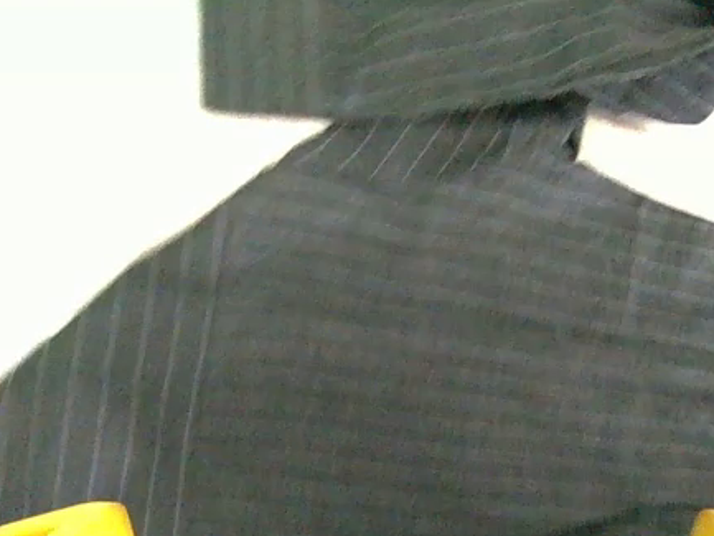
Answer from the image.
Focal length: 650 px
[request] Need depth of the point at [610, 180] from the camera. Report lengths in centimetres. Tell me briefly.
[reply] Measured from the camera, the point at [610, 180] is 30.5cm away.
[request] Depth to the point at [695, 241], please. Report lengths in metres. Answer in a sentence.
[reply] The point at [695, 241] has a depth from the camera of 0.308m.
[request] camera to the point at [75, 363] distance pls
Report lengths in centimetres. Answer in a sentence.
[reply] Relative to the camera, the point at [75, 363] sits at a depth of 27.1cm.
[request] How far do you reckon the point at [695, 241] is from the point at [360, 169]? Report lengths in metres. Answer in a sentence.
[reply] The vector from the point at [695, 241] to the point at [360, 169] has a length of 0.168m.
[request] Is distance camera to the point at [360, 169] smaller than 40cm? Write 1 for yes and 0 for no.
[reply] 1
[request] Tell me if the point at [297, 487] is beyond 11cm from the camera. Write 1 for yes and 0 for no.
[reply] 1
